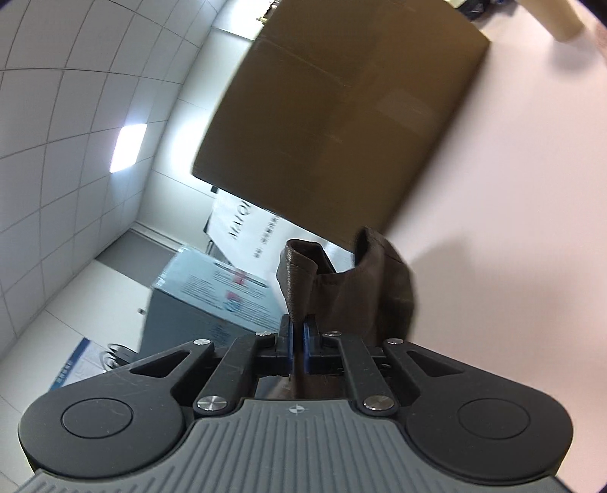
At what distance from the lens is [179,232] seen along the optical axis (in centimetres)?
442.3

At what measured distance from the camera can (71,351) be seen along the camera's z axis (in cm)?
216.2

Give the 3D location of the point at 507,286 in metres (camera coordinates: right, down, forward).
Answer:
(0.159, 0.026, 0.166)

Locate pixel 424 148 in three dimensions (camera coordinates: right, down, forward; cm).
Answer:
(17.7, -14.2, 33.9)

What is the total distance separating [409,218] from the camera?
34.5 cm

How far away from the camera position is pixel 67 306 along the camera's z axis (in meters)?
2.519

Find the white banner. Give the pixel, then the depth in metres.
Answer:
(243, 231), 0.692 metres

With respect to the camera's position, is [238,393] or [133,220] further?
[133,220]

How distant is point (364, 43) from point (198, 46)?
4.134 meters

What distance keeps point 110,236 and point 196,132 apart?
80.11 inches

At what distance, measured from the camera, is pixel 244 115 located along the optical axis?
325mm

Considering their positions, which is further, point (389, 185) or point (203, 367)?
point (389, 185)

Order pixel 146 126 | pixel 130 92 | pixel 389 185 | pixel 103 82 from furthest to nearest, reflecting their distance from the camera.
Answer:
pixel 146 126 → pixel 130 92 → pixel 103 82 → pixel 389 185

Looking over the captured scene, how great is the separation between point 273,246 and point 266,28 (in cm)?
46.0

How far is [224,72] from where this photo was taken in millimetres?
3321

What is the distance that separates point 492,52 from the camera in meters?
0.248

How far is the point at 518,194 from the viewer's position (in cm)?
18.0

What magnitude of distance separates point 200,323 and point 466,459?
46.7cm
